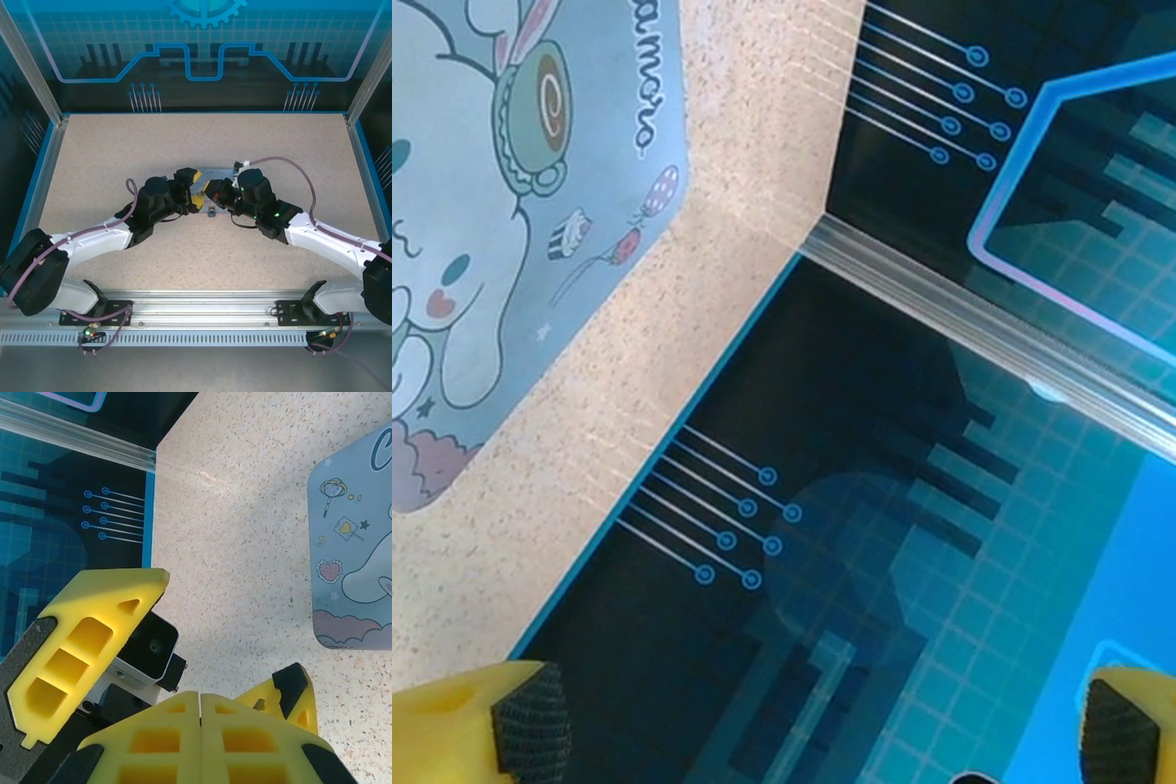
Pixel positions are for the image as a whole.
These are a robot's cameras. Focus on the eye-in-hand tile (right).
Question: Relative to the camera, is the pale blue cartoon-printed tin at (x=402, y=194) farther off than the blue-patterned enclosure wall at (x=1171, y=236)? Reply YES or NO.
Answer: NO

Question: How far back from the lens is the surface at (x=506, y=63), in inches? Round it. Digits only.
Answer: 6

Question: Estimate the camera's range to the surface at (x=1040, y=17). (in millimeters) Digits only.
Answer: 533

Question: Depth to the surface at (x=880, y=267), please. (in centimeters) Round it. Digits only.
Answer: 83

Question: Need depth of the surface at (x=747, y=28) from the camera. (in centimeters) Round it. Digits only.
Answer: 42

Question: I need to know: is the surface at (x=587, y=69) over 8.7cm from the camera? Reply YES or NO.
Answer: YES

